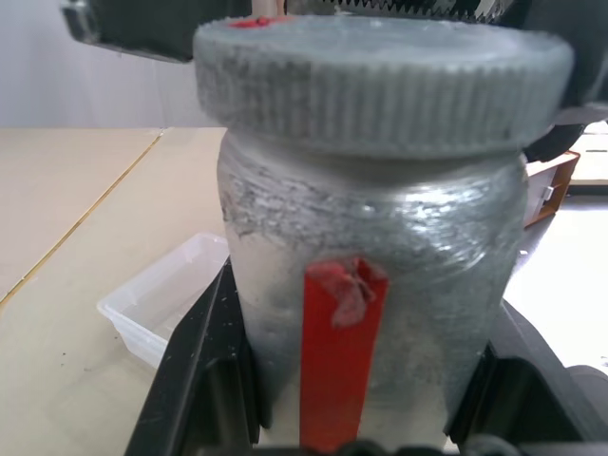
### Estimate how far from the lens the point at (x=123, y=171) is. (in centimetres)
Around 49.7 centimetres.

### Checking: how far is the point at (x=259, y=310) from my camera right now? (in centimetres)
Around 5.8 centimetres.

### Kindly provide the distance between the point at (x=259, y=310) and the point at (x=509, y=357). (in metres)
Around 0.041 metres.

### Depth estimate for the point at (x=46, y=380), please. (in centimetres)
Around 23.4 centimetres.

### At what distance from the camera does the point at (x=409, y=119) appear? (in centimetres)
Around 4.8 centimetres.

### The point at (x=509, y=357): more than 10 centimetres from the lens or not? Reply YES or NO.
NO.

